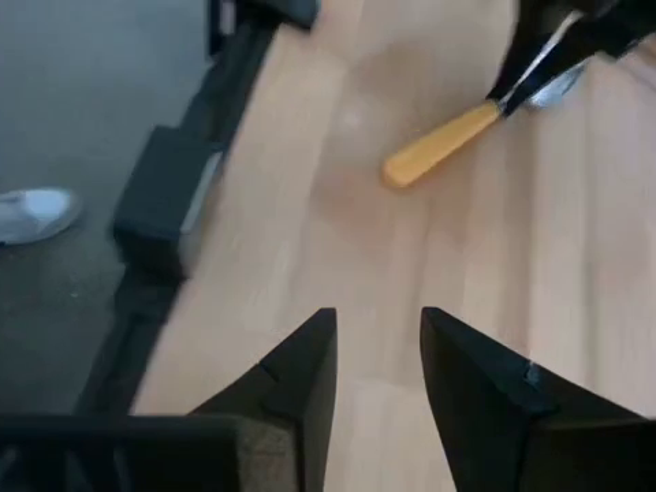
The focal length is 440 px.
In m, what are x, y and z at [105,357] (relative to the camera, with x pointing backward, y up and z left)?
(-0.178, -0.045, 0.089)

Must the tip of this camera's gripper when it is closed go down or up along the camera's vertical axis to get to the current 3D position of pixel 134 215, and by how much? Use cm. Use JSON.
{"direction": "up", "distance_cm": 2.8}

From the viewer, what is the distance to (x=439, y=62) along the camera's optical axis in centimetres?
28.3

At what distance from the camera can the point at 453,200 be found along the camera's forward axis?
251mm

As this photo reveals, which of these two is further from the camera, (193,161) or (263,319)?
(263,319)

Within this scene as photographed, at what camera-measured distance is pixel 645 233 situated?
289mm

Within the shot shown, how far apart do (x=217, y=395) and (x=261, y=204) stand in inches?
6.29

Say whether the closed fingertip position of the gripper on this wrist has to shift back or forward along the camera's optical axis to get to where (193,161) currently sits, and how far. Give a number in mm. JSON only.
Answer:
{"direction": "forward", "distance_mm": 48}

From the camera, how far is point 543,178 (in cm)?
27.7

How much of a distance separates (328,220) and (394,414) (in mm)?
98

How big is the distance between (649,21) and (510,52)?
0.229ft

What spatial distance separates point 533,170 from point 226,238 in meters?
0.197

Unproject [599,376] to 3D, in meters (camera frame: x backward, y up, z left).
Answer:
(-0.240, -0.073, -0.151)

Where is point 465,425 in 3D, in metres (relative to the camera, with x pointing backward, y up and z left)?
(-0.077, -0.032, -0.024)

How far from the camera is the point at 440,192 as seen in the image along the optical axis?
0.821 ft

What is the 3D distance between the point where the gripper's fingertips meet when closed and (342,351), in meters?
0.101

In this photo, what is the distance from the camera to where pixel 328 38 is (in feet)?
0.864

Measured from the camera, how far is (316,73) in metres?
0.253

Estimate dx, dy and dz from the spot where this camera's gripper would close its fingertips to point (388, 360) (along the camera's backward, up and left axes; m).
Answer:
(-0.100, -0.036, -0.016)

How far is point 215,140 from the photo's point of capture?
0.722ft

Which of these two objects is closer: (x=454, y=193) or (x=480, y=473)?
(x=480, y=473)

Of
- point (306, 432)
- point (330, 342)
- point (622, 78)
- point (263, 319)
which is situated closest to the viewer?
point (306, 432)

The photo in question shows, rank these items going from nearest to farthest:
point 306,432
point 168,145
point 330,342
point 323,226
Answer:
point 306,432
point 330,342
point 168,145
point 323,226

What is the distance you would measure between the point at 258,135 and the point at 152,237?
0.331ft

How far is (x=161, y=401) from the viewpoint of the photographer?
17.8 centimetres

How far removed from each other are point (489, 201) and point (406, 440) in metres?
0.142

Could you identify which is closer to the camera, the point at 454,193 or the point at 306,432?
the point at 306,432
